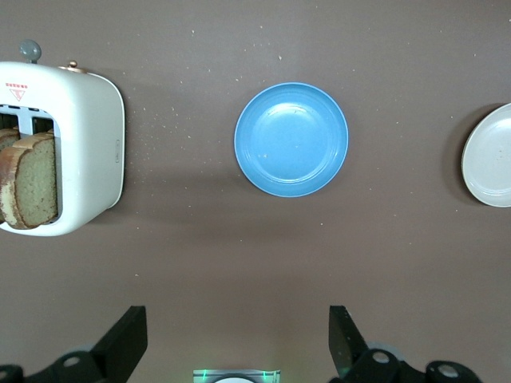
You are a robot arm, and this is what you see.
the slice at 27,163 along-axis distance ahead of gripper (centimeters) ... 18.4
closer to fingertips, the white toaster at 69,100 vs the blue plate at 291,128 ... white toaster
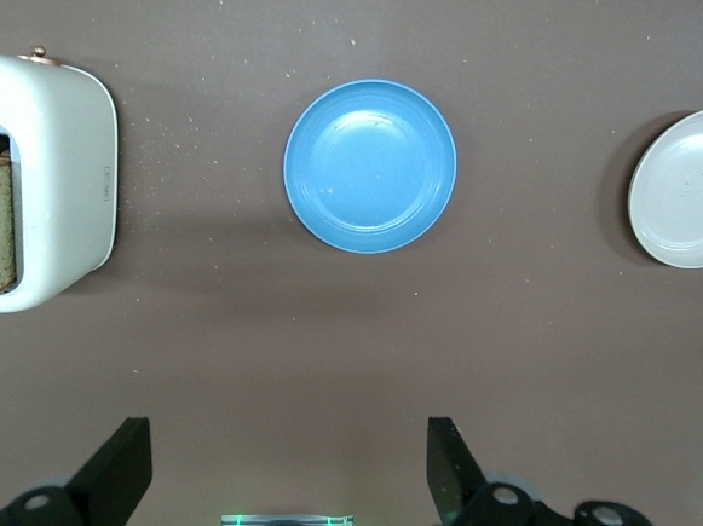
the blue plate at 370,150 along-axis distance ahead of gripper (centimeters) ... 39.8
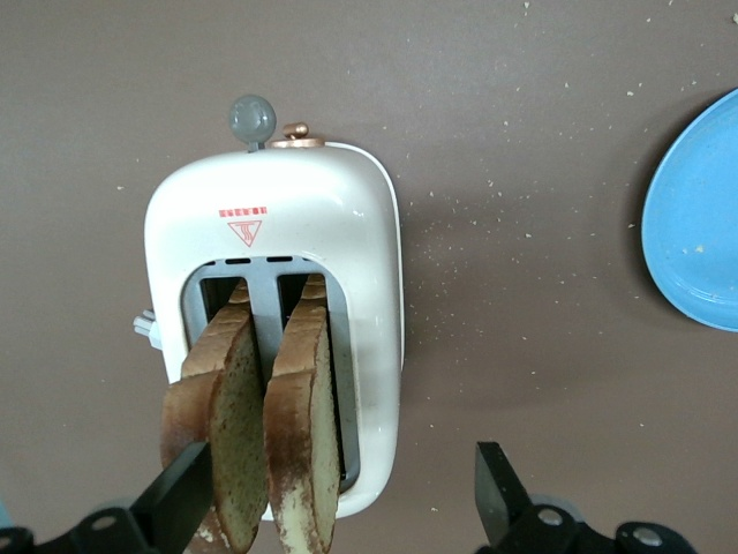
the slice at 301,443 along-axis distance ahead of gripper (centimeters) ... 0.9
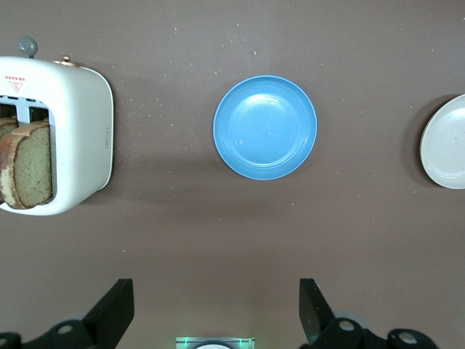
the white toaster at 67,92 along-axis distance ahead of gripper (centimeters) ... 23.0
